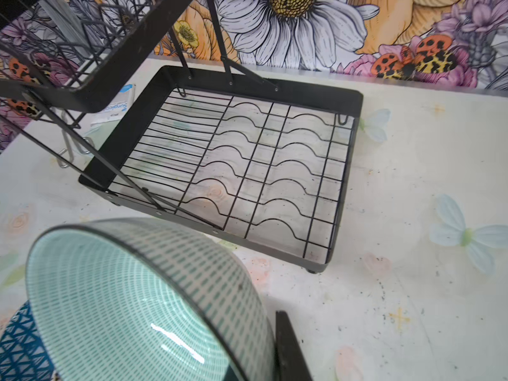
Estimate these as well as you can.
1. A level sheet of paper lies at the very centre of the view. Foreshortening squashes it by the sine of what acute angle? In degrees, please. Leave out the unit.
60
